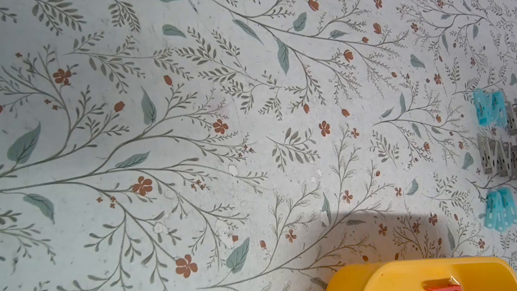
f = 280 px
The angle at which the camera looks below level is 63°.
